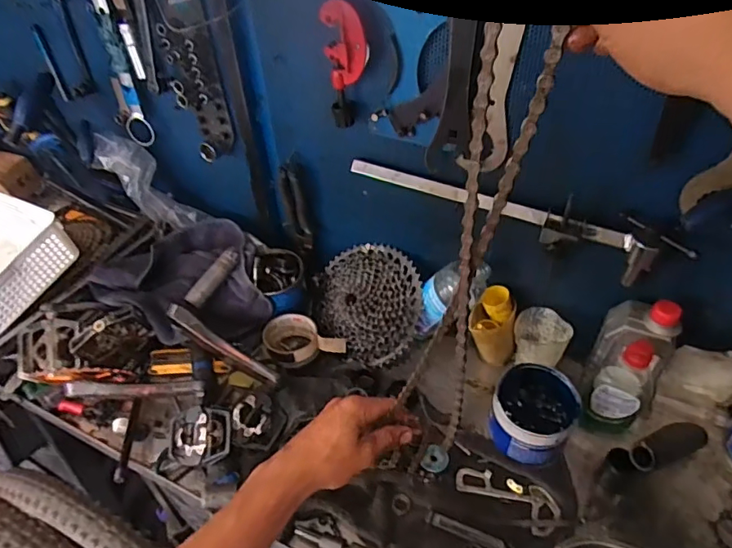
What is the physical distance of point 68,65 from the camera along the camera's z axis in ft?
2.93

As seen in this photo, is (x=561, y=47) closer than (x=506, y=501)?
Yes

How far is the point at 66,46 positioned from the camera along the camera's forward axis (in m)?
0.86

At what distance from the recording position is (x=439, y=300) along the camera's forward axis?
75.1cm

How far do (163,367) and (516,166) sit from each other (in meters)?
0.67

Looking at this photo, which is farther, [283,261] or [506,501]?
[283,261]

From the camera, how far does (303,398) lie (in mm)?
727

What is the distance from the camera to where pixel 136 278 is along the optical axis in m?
0.81

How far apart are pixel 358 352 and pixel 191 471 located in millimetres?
280

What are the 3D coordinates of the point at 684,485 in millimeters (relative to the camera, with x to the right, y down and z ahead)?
(400, 266, 650)

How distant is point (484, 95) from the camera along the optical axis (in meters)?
0.28

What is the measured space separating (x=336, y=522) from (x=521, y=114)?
0.53 meters

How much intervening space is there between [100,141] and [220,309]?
1.204ft

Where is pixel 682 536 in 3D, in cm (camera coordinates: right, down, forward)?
(37.3, 30.9, 61.0)

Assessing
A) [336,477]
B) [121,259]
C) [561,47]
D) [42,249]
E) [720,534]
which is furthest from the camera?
[121,259]

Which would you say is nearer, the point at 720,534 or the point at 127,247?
the point at 720,534

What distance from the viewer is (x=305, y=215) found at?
2.789ft

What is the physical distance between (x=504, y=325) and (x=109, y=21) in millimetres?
733

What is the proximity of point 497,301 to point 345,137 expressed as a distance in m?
0.32

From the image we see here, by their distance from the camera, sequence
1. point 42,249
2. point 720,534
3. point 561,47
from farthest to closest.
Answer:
point 42,249 > point 720,534 > point 561,47

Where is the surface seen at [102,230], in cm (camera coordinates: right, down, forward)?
(-48.0, -7.9, 93.7)

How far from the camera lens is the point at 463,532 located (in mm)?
600

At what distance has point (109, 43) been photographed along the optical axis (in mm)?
780
